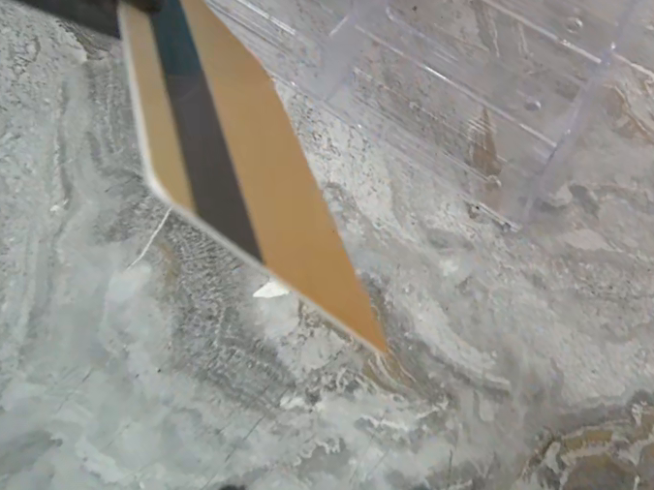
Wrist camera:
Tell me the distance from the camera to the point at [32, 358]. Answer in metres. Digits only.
0.241
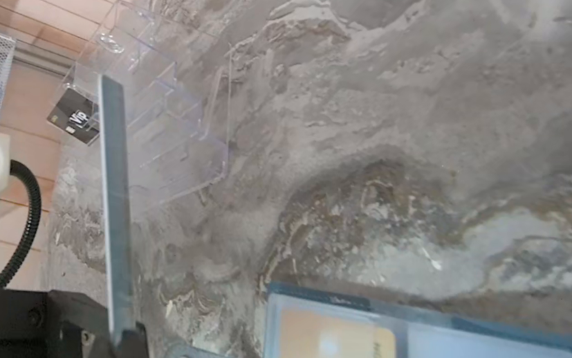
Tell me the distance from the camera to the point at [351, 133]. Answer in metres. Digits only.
0.256
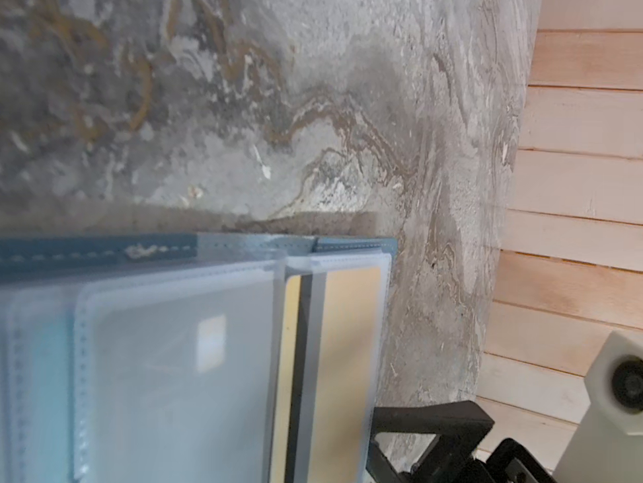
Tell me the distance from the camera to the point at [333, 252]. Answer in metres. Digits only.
0.145
